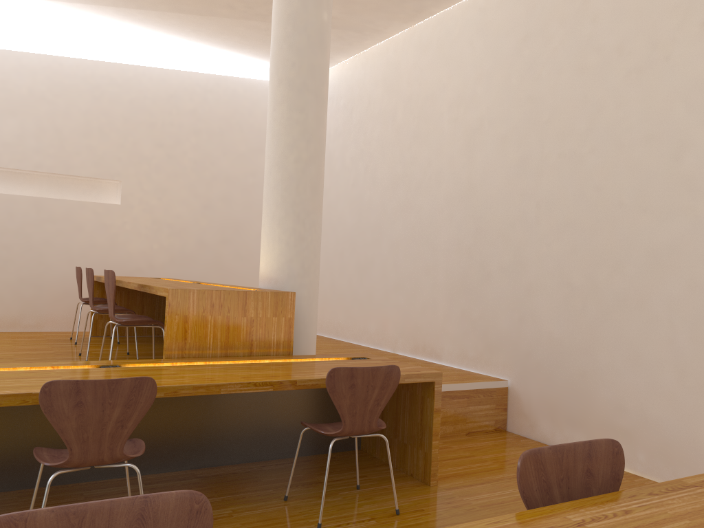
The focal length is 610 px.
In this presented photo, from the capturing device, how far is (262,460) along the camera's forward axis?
3.53 metres

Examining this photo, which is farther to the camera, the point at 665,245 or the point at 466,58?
the point at 466,58

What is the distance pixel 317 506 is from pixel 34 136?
16.9 feet

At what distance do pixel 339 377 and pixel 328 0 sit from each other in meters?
2.87

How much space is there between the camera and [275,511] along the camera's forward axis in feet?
9.18

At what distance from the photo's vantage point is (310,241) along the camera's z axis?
13.8ft

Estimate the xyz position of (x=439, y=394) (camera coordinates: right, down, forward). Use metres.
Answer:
(0.47, 0.70, 3.26)

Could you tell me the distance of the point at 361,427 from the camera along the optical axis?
9.09ft

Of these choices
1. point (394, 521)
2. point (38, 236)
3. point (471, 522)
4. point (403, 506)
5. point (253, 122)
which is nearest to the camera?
point (471, 522)

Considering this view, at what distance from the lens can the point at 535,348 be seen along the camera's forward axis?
4.34m

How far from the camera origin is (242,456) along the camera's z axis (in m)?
3.47

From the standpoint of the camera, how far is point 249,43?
6.68m

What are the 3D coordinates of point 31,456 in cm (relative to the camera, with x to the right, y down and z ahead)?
(-154, 93, 294)

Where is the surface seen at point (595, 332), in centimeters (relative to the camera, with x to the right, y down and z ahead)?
(156, 44, 392)

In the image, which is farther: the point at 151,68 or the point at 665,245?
the point at 151,68

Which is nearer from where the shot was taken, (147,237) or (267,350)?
(267,350)

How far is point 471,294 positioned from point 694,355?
6.13ft

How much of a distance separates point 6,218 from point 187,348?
12.7 feet

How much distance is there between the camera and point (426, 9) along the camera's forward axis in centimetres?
549

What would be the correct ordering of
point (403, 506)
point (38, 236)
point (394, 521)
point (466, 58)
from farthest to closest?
point (38, 236) > point (466, 58) > point (403, 506) > point (394, 521)

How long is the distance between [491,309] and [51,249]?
451cm

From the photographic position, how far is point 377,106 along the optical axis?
6.39 metres

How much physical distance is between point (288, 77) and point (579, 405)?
294 centimetres
